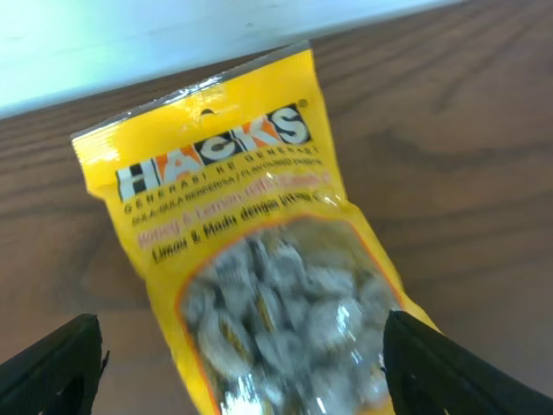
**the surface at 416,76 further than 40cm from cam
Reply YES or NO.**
NO

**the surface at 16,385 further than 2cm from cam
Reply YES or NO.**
YES

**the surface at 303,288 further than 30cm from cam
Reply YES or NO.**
NO

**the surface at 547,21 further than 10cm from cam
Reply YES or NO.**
YES

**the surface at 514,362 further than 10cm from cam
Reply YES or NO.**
YES

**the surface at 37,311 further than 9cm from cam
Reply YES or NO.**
YES

